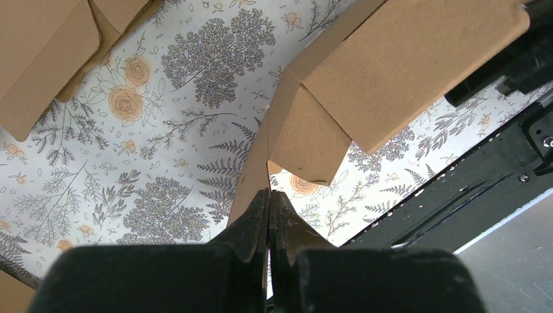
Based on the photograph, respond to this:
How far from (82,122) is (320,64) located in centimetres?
31.8

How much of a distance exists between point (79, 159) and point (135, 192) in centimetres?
7.7

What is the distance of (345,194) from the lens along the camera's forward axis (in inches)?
14.83

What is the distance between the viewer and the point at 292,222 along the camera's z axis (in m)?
0.093

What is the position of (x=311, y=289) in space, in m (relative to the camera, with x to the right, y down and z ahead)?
(0.004, 0.014, 0.030)

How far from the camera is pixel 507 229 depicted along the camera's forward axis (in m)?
0.400

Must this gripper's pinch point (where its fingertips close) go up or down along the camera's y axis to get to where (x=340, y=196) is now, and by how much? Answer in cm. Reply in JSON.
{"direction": "down", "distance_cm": 3.1}

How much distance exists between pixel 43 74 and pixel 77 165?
11.3 centimetres

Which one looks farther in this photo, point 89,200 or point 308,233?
point 89,200

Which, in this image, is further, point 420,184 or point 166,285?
point 420,184

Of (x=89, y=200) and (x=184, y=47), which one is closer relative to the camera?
(x=184, y=47)

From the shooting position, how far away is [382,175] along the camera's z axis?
1.207 ft

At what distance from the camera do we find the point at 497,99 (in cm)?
33.7

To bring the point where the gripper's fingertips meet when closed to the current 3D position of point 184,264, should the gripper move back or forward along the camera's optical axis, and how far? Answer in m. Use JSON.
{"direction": "back", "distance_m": 0.118}

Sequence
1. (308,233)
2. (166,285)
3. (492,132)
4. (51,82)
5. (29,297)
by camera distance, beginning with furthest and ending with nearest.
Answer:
(29,297)
(492,132)
(51,82)
(308,233)
(166,285)

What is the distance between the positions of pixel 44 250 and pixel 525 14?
1.817 ft

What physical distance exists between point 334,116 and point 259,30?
20.3 cm

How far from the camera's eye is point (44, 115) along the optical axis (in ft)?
1.078

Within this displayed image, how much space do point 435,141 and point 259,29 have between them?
25.4cm

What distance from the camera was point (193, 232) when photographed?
0.390 m

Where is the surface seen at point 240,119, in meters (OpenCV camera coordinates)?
(-0.045, -0.049, 0.336)

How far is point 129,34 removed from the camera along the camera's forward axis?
300 mm

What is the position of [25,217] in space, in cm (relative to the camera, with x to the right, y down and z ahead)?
(-34.2, 7.8, 37.5)

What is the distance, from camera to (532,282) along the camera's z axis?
0.437 meters

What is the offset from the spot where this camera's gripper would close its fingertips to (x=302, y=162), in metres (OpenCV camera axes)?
(0.016, -0.017, 0.011)

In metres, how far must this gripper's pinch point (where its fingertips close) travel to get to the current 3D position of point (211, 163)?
0.222

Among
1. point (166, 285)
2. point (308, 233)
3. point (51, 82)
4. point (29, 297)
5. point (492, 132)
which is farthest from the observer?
point (29, 297)
